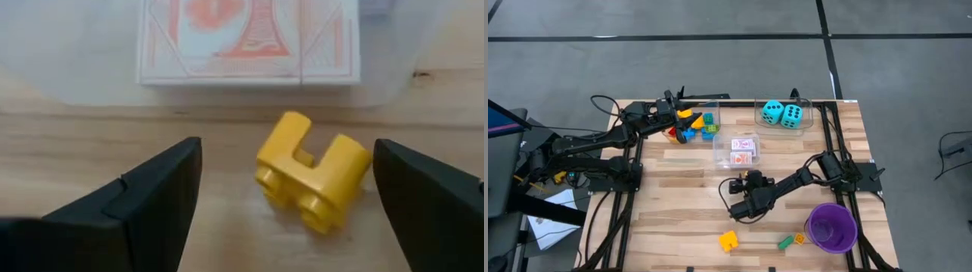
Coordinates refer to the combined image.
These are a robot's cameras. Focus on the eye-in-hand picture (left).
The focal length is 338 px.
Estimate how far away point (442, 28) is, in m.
0.155
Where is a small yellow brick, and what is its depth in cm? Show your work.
Position in the image: (311, 169)
Edges: (260, 148), (355, 195)
Span in the image = √((355 - 260)² + (195 - 148)²) = 106 px
True span ≈ 3.1 cm
Distance from the camera = focal length × true span / span in the image = 338 × 3.1 / 106 = 9.9 cm
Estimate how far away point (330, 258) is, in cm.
11.2
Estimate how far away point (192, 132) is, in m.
0.148
